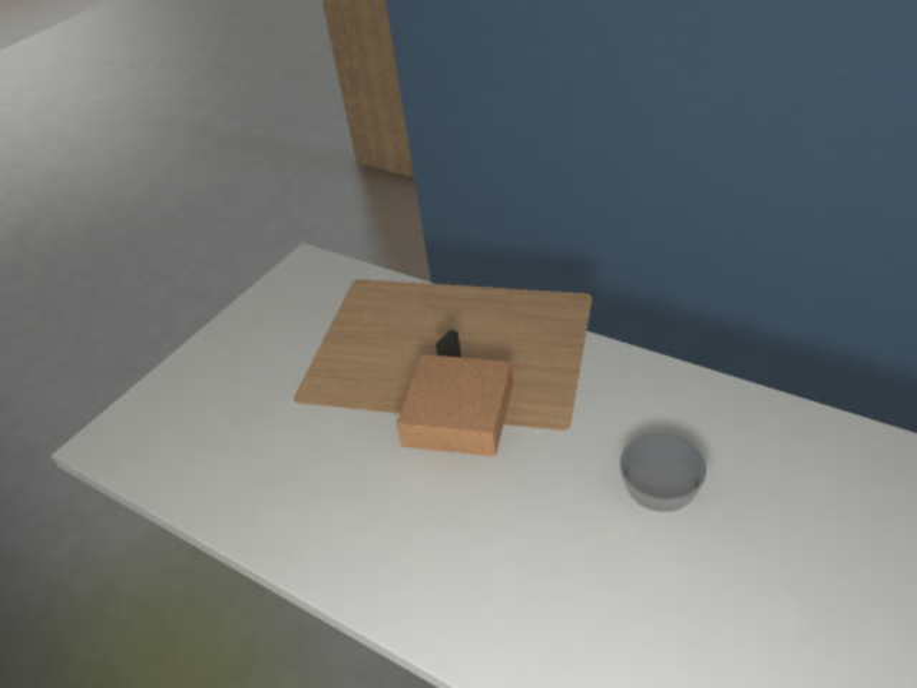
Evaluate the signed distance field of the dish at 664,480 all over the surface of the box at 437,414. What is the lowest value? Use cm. 15.6
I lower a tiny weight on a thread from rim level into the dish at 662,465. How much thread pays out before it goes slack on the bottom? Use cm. 3.2
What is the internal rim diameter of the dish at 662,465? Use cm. 9.5
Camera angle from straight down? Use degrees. 48
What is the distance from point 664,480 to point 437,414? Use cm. 29.0
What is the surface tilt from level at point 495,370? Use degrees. 0
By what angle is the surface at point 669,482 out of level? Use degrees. 0
